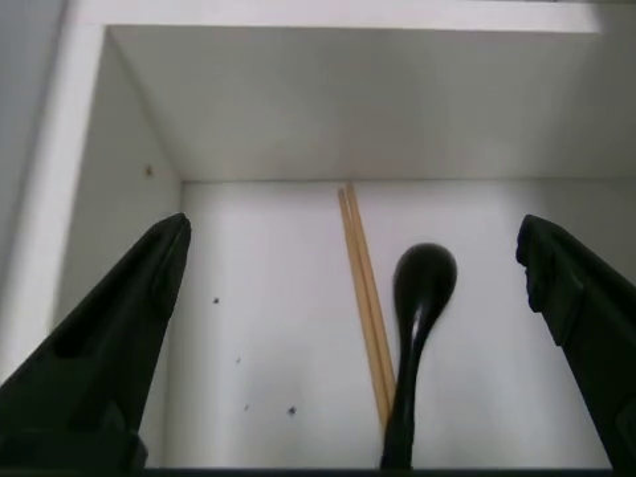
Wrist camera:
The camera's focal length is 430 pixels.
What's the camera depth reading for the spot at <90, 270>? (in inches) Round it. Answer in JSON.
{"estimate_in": 6}
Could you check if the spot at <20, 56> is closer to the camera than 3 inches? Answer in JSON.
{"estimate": false}
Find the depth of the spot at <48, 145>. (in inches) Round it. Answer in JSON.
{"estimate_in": 6}
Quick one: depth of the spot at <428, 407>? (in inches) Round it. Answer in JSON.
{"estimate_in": 10}
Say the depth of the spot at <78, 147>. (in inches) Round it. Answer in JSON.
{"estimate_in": 6}
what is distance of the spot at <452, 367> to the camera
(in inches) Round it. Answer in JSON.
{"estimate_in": 10}
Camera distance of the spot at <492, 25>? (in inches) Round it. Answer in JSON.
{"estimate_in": 7}
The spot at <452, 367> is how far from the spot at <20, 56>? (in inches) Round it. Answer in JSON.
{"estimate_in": 10}
